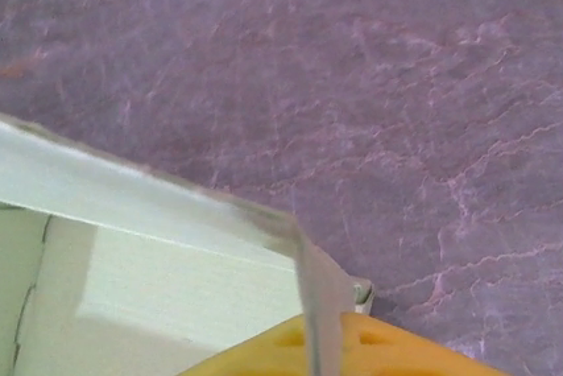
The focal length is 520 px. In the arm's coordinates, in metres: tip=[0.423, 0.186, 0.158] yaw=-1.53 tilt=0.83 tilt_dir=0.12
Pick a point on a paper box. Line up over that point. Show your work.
Paper box: pixel (160, 306)
Spot straight below the gripper: (365, 338)
Error right in the picture ≈ -0.090 m
Error up in the picture ≈ 0.014 m
Picture right, in the arm's axes = (cos(yaw), sin(yaw)) = (cos(-1.53), sin(-1.53)) = (0.041, -0.999)
Picture up, in the arm's axes = (-sin(yaw), cos(yaw)) = (0.999, 0.041)
Move = error right × picture right + error up × picture up = -0.090 × (0.041, -0.999) + 0.014 × (0.999, 0.041) = (0.010, 0.090) m
Target = tip + move = (0.423, 0.186) + (0.010, 0.090) = (0.433, 0.276) m
Length of the move = √(0.010² + 0.090²) = 0.091 m
Already lined up (within 0.02 m)? 0.091 ≥ 0.02, so no
